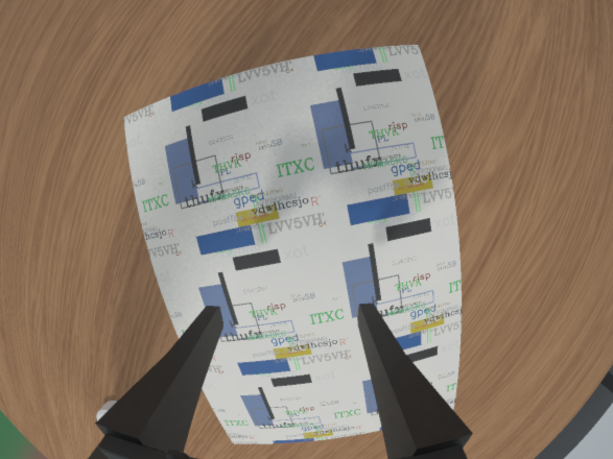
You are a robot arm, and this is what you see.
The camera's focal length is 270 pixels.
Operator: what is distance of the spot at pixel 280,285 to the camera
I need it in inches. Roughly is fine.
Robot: Approx. 7 in
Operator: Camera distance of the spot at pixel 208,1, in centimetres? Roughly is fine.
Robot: Approx. 14 cm
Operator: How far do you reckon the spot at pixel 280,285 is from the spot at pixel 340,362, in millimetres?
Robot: Approx. 73 mm
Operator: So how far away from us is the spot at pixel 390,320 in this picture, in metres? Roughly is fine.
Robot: Approx. 0.17 m
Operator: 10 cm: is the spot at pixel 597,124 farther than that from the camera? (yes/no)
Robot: Yes
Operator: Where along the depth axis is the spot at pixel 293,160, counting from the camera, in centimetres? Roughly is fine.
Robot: Approx. 16 cm
